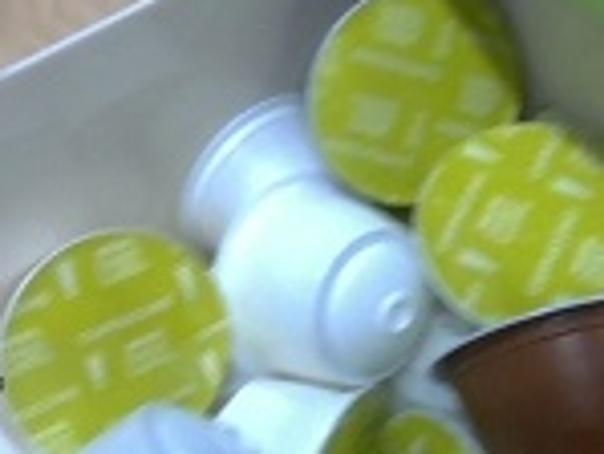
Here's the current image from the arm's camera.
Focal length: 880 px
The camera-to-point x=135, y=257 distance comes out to 19.4 centimeters.
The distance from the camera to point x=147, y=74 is 20.3 centimeters.
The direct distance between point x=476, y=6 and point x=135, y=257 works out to 10.0 centimeters.
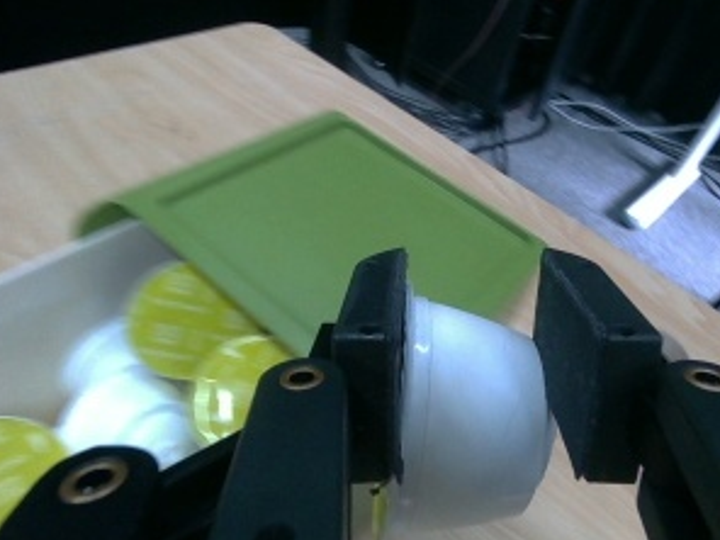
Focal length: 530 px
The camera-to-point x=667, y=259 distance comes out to 144.4 centimeters.
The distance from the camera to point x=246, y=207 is 22.8 centimeters.
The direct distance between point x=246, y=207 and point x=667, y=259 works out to 153.8 centimeters.
